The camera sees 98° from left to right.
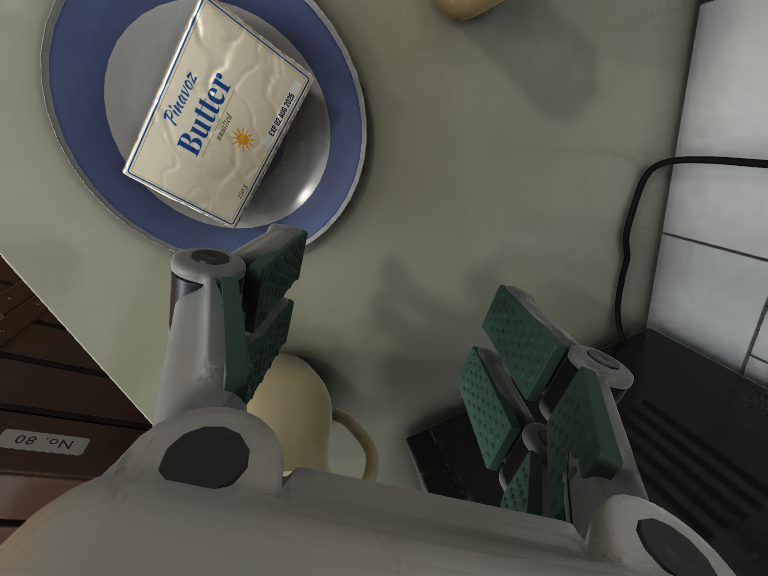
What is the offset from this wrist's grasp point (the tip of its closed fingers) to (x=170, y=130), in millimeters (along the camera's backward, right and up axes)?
(-47, -114, 98)

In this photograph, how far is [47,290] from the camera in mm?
231

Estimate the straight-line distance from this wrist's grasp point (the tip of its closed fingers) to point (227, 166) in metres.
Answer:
0.138

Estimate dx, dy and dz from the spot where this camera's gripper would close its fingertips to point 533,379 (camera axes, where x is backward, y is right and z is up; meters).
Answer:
(0.030, 0.042, -0.012)

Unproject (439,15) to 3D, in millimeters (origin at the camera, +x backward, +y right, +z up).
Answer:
(-232, 39, 189)

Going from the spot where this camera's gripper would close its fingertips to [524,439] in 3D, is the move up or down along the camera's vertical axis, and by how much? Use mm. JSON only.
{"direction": "down", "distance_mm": 31}

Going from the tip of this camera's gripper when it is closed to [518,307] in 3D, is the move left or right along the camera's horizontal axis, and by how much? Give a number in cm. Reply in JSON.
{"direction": "right", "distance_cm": 4.5}

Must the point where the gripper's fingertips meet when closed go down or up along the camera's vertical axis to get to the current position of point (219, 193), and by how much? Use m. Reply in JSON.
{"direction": "up", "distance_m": 0.070}

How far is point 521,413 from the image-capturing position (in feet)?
0.362

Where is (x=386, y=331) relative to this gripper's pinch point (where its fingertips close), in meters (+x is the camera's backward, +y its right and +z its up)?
(-0.201, 0.000, -0.028)

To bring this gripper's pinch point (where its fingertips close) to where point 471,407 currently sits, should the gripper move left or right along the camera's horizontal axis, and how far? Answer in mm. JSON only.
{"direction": "right", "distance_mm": 32}

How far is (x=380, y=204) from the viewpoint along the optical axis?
275 mm

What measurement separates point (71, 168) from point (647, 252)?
53.8 cm

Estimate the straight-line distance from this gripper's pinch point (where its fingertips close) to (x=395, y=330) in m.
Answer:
0.206

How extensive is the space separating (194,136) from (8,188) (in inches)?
5.16

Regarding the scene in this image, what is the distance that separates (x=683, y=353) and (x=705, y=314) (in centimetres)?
5.0

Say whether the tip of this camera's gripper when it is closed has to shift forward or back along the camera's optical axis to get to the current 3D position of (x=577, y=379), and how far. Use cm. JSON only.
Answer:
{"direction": "back", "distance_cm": 4.5}

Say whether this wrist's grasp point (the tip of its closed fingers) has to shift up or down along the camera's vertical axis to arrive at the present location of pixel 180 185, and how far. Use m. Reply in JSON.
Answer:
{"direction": "up", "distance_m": 0.072}

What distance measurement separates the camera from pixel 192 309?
6.7cm

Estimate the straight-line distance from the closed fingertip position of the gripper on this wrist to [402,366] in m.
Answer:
0.237
